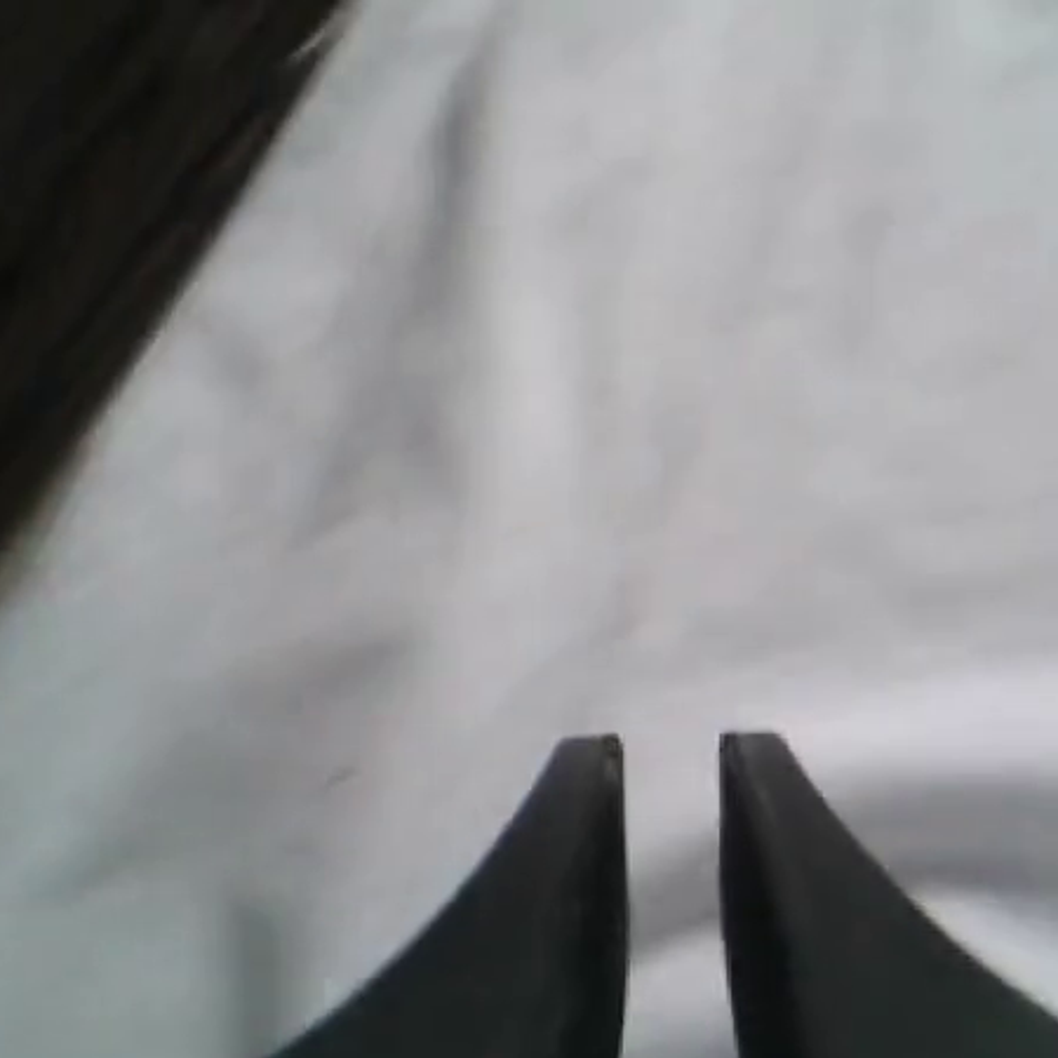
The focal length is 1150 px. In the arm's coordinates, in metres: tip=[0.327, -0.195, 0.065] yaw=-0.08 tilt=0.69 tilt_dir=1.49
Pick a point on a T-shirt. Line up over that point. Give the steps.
T-shirt: pixel (901, 386)
Where the gripper would land: (666, 857)
Gap right in the picture ≈ 0.047 m
Gap up in the picture ≈ 0.091 m
Picture right, in the arm's axes = (cos(yaw), sin(yaw)) = (cos(-0.08), sin(-0.08)) = (0.997, -0.080)
Picture up, in the arm's axes = (-sin(yaw), cos(yaw)) = (0.080, 0.997)
Move = gap right × picture right + gap up × picture up = 0.047 × (0.997, -0.080) + 0.091 × (0.080, 0.997) = (0.054, 0.087) m
New position = tip + move = (0.327, -0.195) + (0.054, 0.087) = (0.381, -0.108) m
Length of the move = √(0.054² + 0.087²) = 0.102 m
Lined up to begin with (within 0.02 m)? 0.102 ≥ 0.02, so no
